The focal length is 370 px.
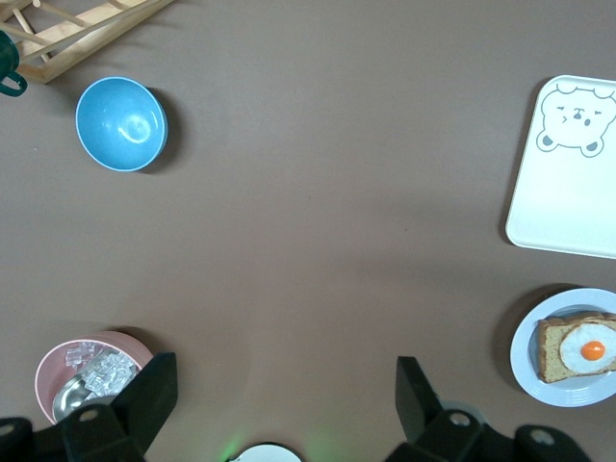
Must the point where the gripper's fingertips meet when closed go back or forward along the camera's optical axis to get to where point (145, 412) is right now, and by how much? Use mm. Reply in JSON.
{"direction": "back", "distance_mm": 40}

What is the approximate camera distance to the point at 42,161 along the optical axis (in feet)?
2.02

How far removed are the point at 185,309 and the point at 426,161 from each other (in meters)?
0.49

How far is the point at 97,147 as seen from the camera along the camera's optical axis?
1.860 feet

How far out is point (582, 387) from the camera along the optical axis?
2.130 ft

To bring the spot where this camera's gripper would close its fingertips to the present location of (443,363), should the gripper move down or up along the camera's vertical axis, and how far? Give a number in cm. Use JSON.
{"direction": "down", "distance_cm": 16.9}

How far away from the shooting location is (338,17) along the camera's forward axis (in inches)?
21.80

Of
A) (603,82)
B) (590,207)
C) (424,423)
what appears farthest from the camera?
(590,207)

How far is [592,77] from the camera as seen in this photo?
1.832ft

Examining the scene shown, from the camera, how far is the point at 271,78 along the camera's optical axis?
576 mm

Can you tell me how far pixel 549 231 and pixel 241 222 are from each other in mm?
509

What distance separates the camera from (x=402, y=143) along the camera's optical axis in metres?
0.59

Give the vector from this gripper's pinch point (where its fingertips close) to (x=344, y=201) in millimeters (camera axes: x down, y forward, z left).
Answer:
(-117, 450, -65)

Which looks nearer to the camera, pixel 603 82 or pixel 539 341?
pixel 603 82

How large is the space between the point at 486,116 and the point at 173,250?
555mm

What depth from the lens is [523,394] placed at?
2.230ft

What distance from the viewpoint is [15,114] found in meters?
0.60

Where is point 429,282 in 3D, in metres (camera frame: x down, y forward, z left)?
(0.081, 0.639, -0.204)

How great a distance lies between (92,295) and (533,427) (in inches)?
28.61

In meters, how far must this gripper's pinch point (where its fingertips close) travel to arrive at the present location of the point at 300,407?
0.60

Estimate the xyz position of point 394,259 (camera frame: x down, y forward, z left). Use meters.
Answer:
(0.041, 0.632, -0.141)

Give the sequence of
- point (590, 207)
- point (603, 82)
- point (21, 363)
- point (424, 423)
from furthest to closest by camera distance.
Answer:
point (21, 363) → point (590, 207) → point (603, 82) → point (424, 423)

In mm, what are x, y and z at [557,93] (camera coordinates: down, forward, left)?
(-215, 563, -376)

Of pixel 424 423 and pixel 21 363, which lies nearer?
pixel 424 423

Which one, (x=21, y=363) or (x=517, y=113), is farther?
(x=21, y=363)

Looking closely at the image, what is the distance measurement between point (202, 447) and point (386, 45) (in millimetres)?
793

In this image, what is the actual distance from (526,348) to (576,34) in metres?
0.50
